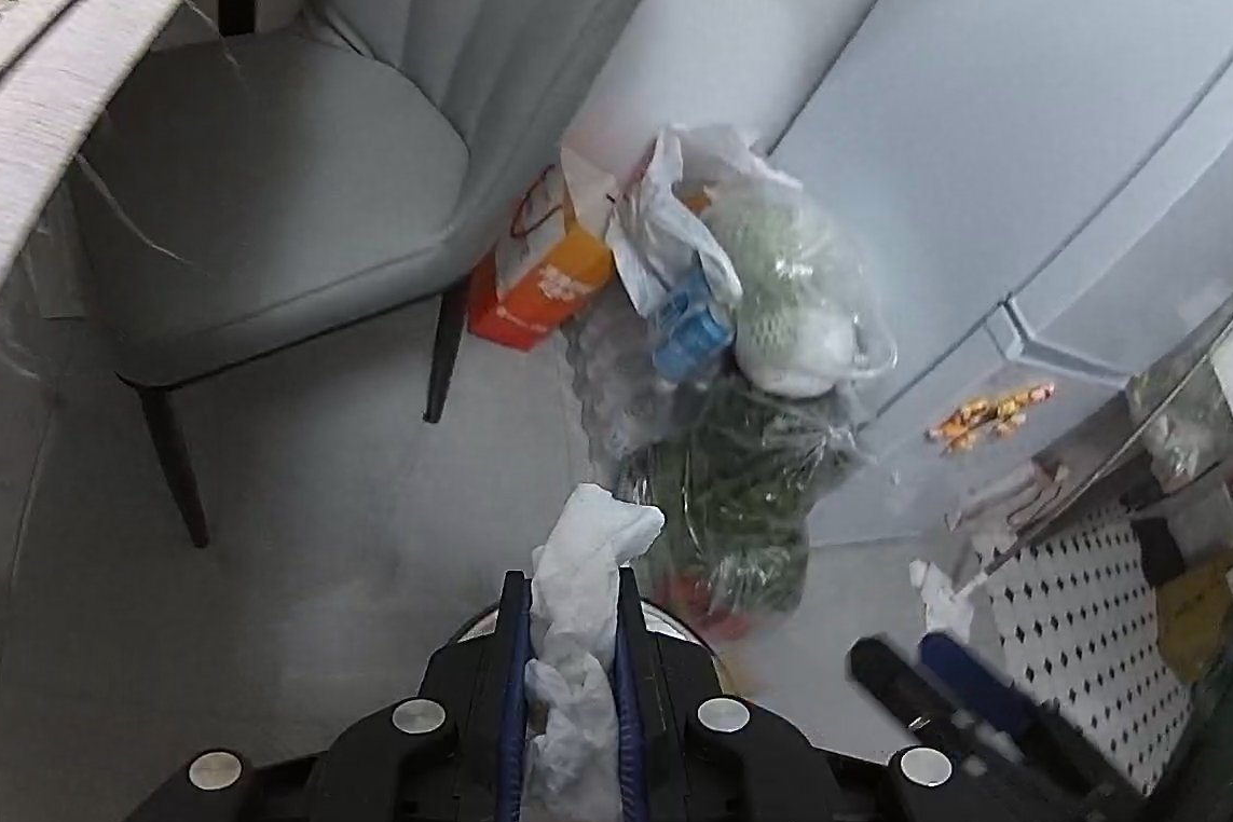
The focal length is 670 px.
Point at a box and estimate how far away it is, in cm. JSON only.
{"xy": [549, 265], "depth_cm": 93.4}
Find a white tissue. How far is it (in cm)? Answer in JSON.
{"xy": [603, 533], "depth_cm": 13.1}
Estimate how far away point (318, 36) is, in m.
0.656
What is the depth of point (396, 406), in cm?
95.7
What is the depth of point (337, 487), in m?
0.865
